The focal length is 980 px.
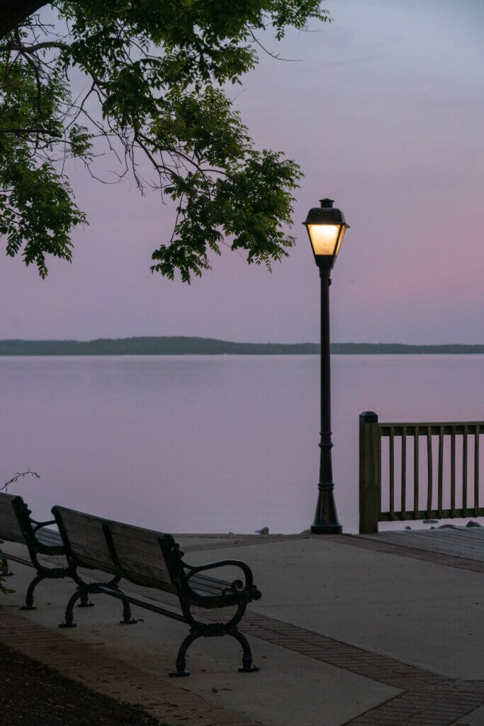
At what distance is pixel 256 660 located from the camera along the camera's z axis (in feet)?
20.4

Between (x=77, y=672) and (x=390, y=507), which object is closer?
(x=77, y=672)

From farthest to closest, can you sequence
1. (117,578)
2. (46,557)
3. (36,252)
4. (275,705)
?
(36,252)
(46,557)
(117,578)
(275,705)

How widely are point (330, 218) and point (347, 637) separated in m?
6.11

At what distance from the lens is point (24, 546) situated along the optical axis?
1051 cm

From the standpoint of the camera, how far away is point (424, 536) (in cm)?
1115

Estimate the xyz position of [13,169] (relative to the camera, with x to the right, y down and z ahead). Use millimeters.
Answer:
(-2962, -2507, 12703)

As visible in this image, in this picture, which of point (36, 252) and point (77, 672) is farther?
point (36, 252)

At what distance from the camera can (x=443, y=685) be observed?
18.5 ft

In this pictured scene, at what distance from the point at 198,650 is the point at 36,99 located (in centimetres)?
837

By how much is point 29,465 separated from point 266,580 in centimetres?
3218

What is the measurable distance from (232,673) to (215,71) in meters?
4.88

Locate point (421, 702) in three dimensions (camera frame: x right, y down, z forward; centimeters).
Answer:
(97, 184, 530)

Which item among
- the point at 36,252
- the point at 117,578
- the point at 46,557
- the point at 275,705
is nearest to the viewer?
the point at 275,705

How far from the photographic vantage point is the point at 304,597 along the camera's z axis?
26.4 ft

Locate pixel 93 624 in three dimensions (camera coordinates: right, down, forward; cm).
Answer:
(-108, 190, 711)

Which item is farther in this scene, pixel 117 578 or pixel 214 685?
pixel 117 578

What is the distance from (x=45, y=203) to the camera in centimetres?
1259

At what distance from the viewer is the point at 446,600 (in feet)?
26.0

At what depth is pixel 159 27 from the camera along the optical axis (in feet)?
25.1

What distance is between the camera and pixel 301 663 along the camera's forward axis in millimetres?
6129

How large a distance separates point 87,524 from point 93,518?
133 millimetres

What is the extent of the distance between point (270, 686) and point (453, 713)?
1.09 meters
